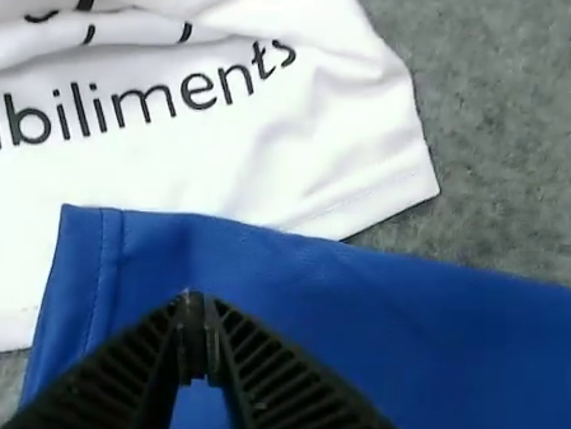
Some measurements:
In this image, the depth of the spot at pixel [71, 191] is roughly seven inches.
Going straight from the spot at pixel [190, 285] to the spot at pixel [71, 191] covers two inches.
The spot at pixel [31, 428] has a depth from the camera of three inches.
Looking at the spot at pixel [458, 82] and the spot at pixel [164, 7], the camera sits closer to the spot at pixel [164, 7].
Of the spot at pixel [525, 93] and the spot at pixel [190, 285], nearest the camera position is the spot at pixel [190, 285].
